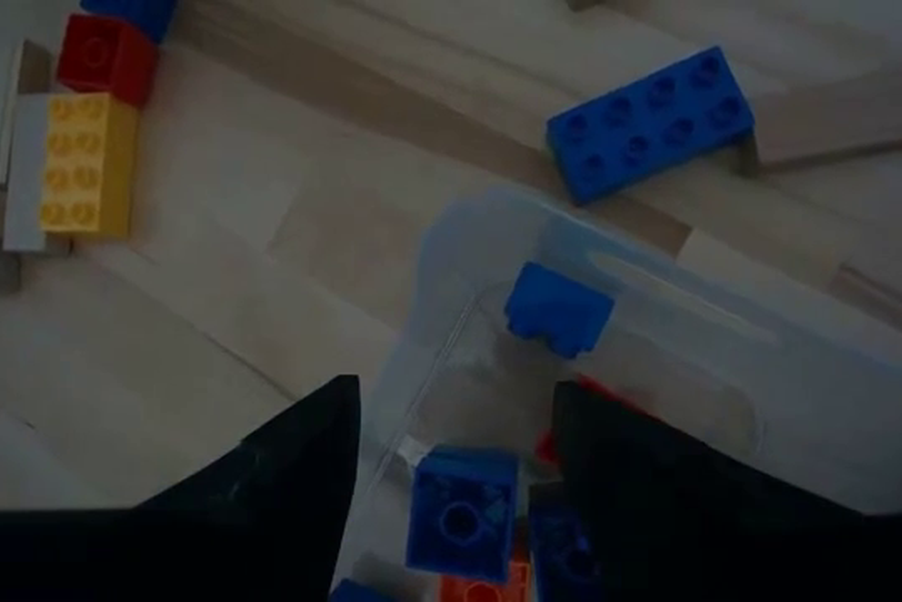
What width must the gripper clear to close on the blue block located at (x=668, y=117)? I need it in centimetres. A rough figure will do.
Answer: 3
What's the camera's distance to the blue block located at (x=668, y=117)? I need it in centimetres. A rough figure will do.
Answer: 19
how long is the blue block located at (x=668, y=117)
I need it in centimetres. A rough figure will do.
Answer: 7
